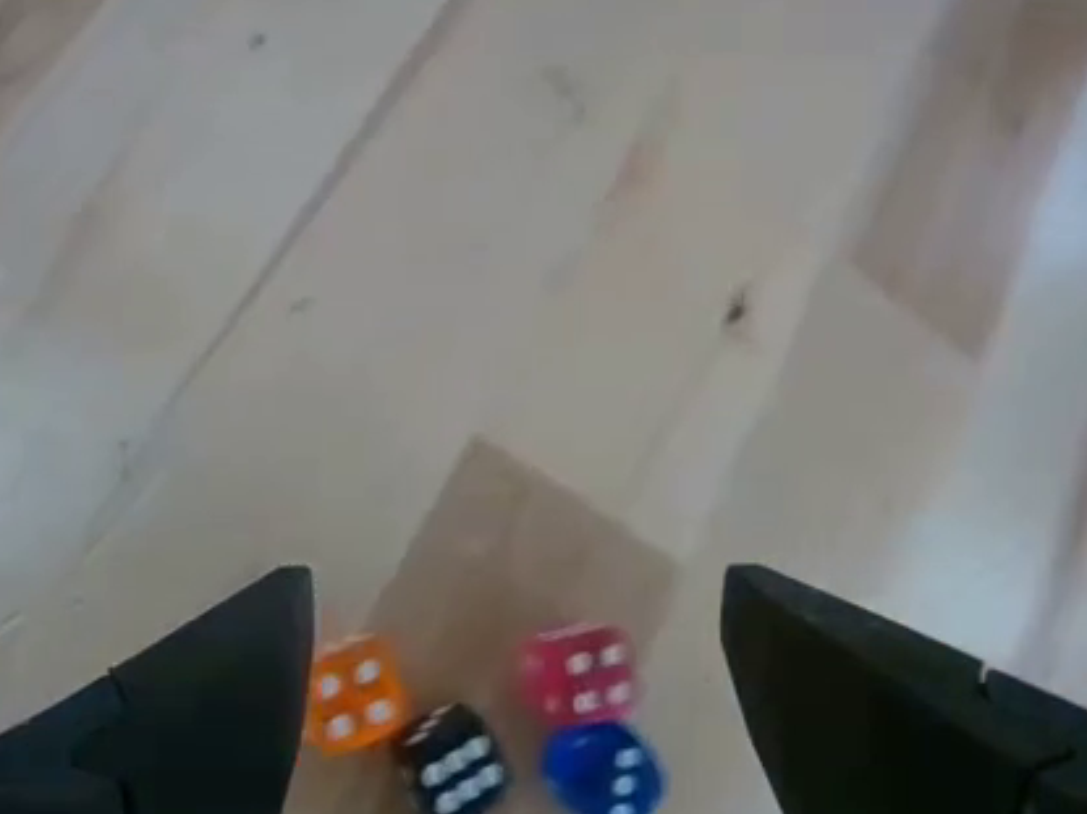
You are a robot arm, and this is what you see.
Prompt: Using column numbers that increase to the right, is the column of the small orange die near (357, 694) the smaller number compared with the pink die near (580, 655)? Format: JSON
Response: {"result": "yes"}

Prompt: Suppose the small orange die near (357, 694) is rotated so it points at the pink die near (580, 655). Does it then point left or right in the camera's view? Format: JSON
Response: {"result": "right"}

